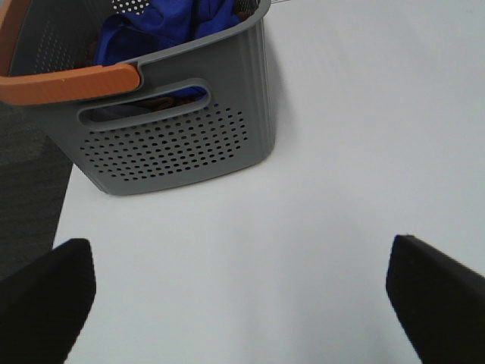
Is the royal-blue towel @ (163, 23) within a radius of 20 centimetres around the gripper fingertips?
no

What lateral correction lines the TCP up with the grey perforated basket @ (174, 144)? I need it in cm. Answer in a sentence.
The side offset from the fingertips to the grey perforated basket @ (174, 144) works out to 6.5 centimetres to the left.

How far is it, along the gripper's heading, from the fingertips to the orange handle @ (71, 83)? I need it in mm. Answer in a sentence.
Only counting the approach direction, the orange handle @ (71, 83) is forward of the fingertip plane by 205 millimetres.

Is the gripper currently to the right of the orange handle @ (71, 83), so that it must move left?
yes

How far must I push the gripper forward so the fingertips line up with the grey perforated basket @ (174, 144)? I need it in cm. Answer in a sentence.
Depth-wise, along the approach, the grey perforated basket @ (174, 144) lies in front of the fingers by 27.0 centimetres.

